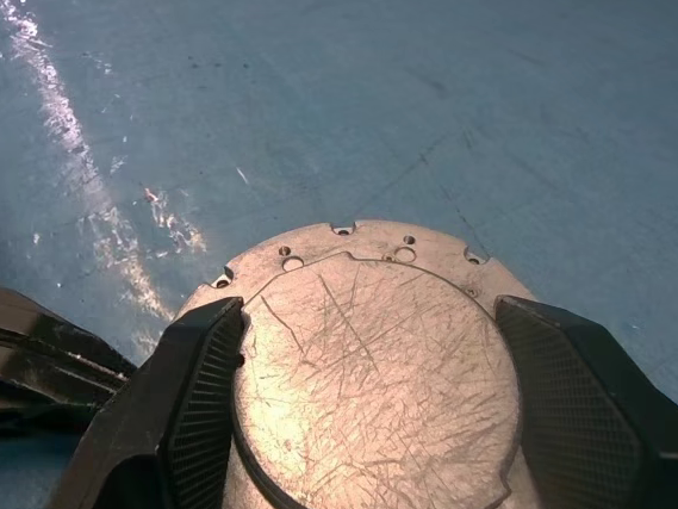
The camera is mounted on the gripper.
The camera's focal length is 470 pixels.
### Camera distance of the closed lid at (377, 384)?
9.1 cm

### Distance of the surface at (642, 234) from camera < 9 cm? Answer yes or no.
no

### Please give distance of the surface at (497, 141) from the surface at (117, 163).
16.2 cm

